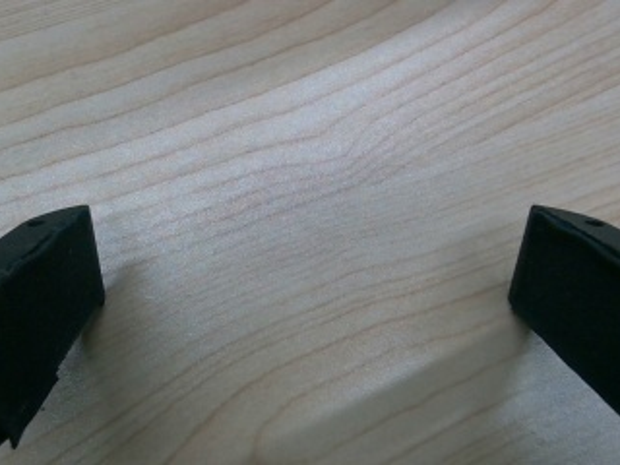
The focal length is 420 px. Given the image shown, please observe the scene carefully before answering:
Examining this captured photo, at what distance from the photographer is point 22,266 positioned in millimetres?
60

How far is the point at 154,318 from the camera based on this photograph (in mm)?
93

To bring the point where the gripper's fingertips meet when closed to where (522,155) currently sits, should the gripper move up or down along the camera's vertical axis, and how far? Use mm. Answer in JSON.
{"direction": "up", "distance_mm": 23}

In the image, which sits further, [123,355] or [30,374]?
[123,355]

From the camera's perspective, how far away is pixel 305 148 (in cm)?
11.4

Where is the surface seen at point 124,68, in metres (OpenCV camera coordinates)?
(-0.054, -0.048, 0.119)

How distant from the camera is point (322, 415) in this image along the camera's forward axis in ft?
0.29

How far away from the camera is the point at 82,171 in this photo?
0.345 feet

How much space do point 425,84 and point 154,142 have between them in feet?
0.26

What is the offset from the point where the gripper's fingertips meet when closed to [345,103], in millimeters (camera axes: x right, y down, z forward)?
(9, -39, 9)

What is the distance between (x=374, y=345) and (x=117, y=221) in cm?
6.9

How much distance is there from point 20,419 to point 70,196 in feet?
0.20

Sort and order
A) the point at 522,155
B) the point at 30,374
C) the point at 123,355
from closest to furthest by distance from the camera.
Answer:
the point at 30,374 → the point at 123,355 → the point at 522,155

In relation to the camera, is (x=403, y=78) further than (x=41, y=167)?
Yes

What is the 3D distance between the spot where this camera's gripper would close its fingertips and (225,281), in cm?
2.7

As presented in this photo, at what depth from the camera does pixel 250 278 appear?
9.9cm

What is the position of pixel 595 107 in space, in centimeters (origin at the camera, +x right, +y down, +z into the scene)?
(8.3, -3.6, 12.8)

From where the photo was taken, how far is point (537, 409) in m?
0.09

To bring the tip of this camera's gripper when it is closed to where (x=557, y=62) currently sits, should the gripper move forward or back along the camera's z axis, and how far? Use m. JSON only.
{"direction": "forward", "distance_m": 0.022}

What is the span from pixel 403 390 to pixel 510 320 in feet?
0.10

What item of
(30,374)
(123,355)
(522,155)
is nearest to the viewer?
(30,374)

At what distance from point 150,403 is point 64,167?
2.53 inches

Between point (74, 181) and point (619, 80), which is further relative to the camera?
point (619, 80)

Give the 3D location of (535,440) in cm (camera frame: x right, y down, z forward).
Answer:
(4.7, 4.4, 9.1)

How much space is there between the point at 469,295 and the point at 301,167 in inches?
2.05

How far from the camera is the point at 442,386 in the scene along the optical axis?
9.4 cm

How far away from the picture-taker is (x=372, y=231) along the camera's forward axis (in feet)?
0.35
